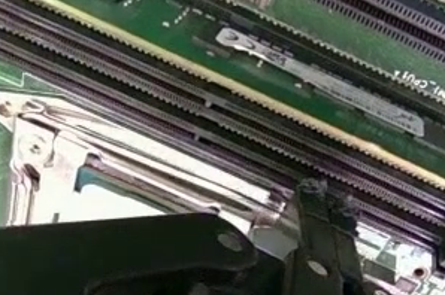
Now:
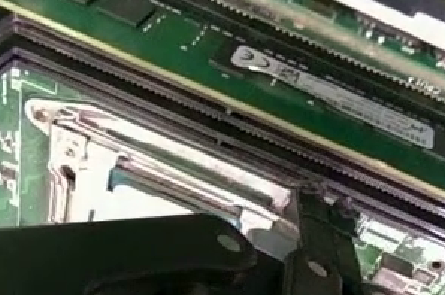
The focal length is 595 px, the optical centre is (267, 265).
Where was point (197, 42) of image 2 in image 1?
[180, 21]
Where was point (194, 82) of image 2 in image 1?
[178, 56]
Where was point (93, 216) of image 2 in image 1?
[58, 220]
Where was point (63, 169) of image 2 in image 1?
[27, 168]
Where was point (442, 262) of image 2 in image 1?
[426, 268]
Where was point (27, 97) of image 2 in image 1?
out of view
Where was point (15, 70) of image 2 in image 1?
out of view
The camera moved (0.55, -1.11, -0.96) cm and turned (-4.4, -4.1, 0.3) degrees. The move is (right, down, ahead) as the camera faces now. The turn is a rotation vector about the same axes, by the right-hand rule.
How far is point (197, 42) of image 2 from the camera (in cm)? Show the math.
Match in image 1: (180, 21)
Lens distortion: small
With the camera's turn undone = (180, 21) rotated by (4.4, 4.1, -0.3) degrees = (219, -32)
Shift in y = -32 - 42 = -74 px
Pixels from centre = -32 - 265 = -297 px
Depth = (focal length * move down - pixels from centre * move ahead) / shift = (595 * (-1.11) - (-297) * (-0.96)) / (-74) = (-660.45 - 285.12) / (-74) = -945.57 / (-74) = 12.8 cm
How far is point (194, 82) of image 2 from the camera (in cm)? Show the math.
Match in image 1: (178, 56)
Lens distortion: small
With the camera's turn undone = (178, 56) rotated by (4.4, 4.1, -0.3) degrees = (218, 6)
Shift in y = 6 - 82 = -76 px
Pixels from centre = 6 - 265 = -259 px
Depth = (focal length * move down - pixels from centre * move ahead) / shift = (595 * (-1.11) - (-259) * (-0.96)) / (-76) = (-660.45 - 248.64) / (-76) = -909.09 / (-76) = 12.0 cm
